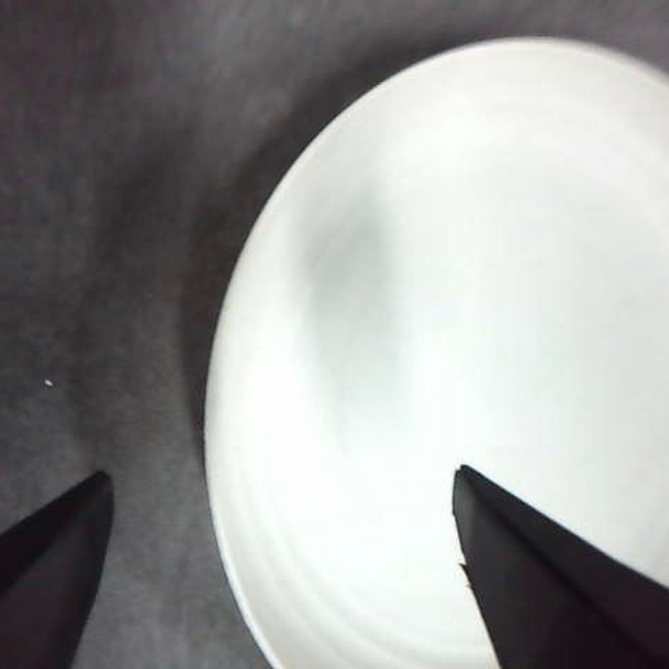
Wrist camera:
camera to the white plate located at [482, 347] distance pls Approximately 19.0 centimeters
Which way should the end effector shift to line up with the white plate located at [482, 347], left or right? Right
